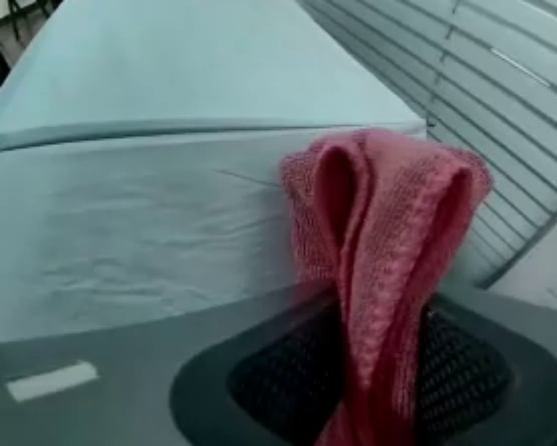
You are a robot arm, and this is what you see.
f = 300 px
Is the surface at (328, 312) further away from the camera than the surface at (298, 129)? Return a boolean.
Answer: false
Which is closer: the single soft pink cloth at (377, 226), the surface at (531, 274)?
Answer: the single soft pink cloth at (377, 226)
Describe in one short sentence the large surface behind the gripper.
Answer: It is a pale, bluish-white surface with a slightly wrinkled side, next to a slatted panel.
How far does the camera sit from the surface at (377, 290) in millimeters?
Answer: about 83 millimeters
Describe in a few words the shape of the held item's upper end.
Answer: Folded into rounded loops
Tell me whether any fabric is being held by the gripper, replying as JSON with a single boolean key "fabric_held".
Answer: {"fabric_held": true}
